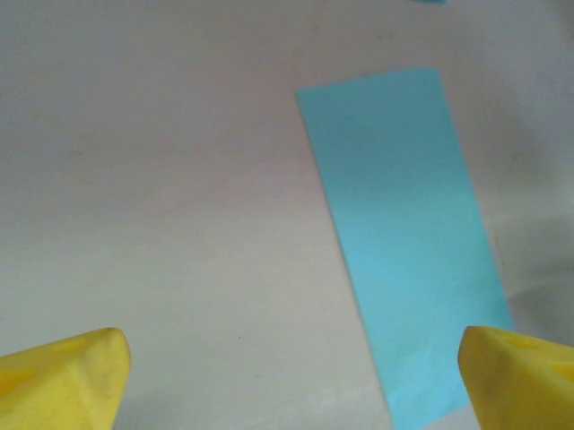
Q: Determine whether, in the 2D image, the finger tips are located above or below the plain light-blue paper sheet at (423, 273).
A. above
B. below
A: B
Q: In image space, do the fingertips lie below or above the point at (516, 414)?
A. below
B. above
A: B
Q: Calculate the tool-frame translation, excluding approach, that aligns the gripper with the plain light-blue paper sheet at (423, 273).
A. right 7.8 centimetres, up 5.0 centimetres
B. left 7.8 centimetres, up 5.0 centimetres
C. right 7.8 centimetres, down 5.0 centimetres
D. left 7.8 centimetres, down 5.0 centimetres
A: C
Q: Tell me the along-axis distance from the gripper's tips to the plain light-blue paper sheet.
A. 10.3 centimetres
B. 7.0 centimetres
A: A
